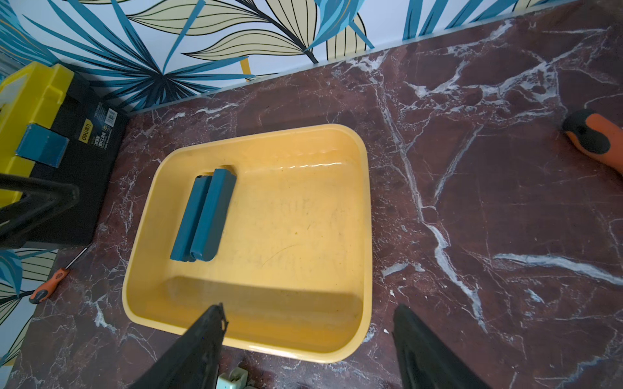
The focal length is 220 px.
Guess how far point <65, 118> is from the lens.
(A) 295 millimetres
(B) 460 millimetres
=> (B) 460 millimetres
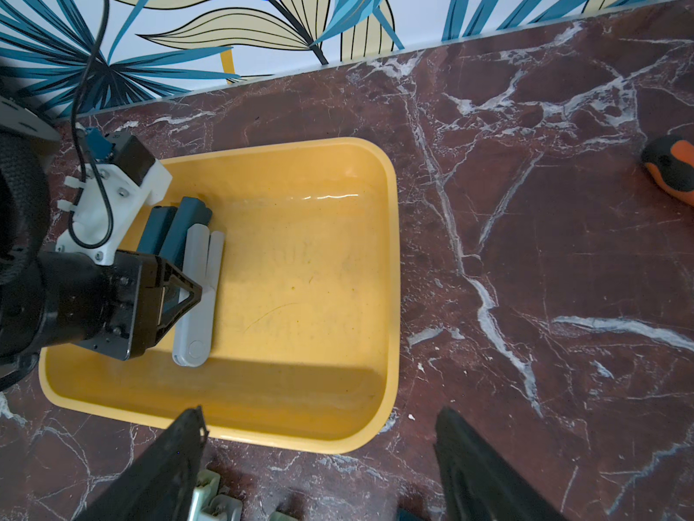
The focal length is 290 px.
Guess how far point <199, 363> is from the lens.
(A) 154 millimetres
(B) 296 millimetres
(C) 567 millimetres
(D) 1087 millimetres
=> (B) 296 millimetres
